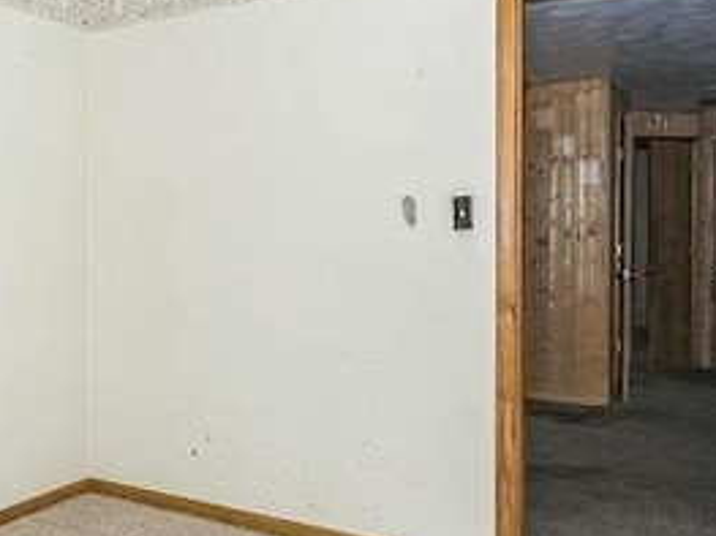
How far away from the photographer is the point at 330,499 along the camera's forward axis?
328 cm

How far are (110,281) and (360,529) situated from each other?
4.87 ft

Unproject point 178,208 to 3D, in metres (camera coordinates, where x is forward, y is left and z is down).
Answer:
(3.51, 0.77, -0.25)

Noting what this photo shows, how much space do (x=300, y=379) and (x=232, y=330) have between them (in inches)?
13.9

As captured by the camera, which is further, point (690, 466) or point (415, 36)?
point (690, 466)

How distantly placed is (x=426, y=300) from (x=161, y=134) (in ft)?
4.38

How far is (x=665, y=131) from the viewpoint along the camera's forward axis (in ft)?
25.6

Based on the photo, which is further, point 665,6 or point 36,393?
point 665,6

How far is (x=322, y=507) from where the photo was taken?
3.29m

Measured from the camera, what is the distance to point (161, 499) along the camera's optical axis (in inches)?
142

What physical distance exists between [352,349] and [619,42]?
9.52 feet

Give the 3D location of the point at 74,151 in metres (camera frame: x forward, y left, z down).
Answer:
(3.62, 1.27, -0.52)

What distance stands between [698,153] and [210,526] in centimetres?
617

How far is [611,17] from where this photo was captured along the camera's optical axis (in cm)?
453

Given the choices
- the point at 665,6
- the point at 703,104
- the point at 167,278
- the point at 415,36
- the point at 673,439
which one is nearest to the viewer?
the point at 415,36

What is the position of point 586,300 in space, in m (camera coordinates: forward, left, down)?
(6.19, -1.50, 0.20)

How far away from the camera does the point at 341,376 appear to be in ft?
10.6

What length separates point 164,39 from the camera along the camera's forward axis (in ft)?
11.4

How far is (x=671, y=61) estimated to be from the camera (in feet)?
18.9

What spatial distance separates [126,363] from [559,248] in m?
3.63

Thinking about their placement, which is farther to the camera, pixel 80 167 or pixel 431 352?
pixel 80 167

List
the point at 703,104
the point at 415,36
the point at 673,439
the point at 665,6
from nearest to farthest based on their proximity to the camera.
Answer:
the point at 415,36 < the point at 665,6 < the point at 673,439 < the point at 703,104

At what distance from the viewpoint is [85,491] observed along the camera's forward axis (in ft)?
12.2
